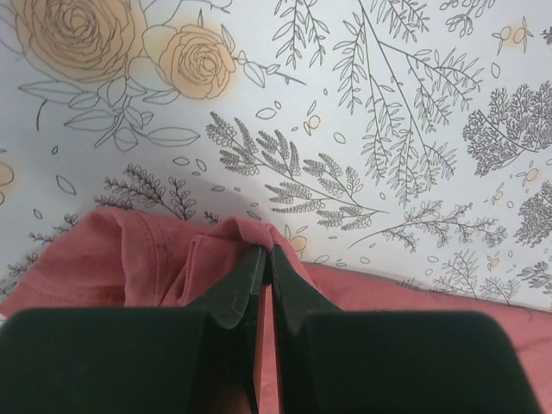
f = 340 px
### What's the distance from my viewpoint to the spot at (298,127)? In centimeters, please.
15.3

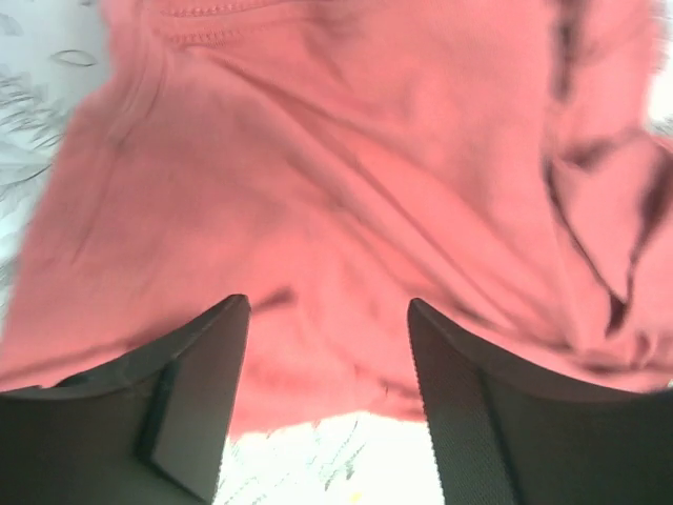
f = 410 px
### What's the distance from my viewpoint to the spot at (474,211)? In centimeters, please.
24.0

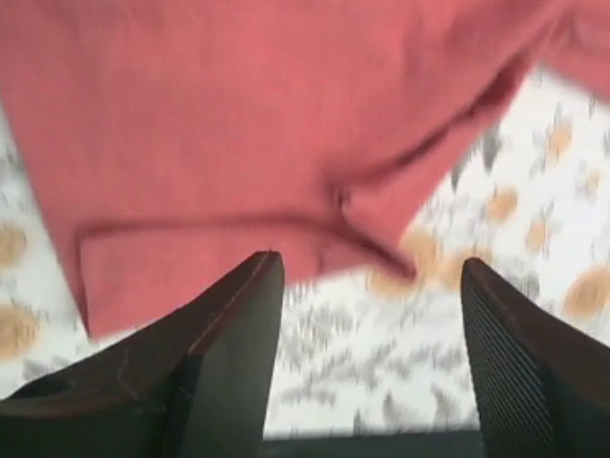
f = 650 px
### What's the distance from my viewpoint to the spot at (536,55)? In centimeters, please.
26.3

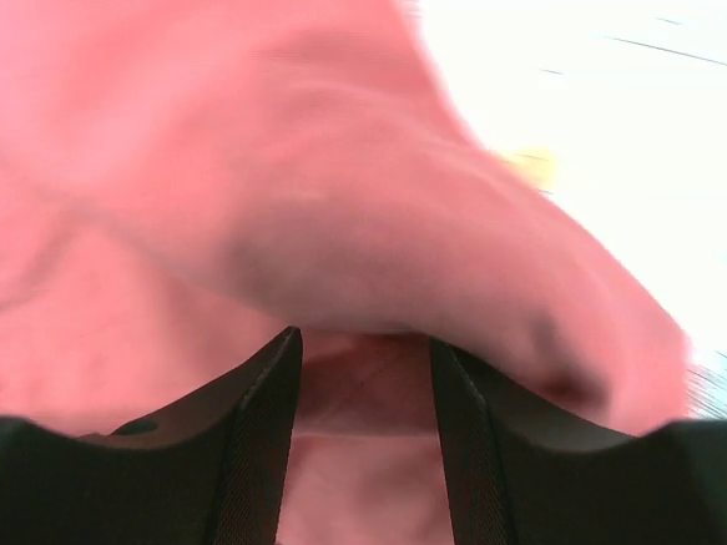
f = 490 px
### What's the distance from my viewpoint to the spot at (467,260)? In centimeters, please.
13.2

